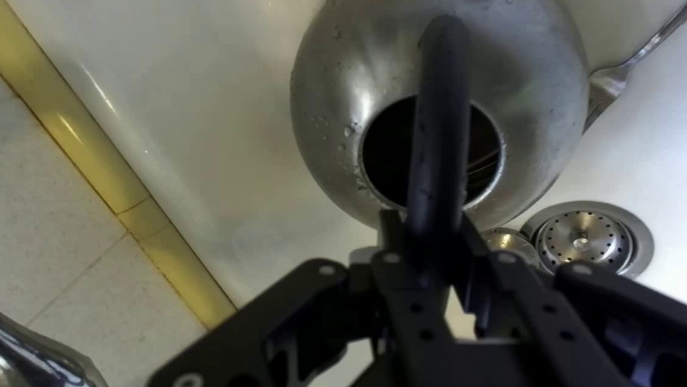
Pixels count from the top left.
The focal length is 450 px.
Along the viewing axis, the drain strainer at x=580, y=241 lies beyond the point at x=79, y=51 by 13.4 centimeters.
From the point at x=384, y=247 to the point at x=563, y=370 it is 7.0 centimeters.
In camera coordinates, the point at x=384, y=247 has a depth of 14.2 centimeters.
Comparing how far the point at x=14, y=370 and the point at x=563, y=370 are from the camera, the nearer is the point at x=563, y=370.
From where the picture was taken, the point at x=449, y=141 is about 14.5 centimeters away.
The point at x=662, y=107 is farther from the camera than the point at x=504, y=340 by 21.7 centimeters.
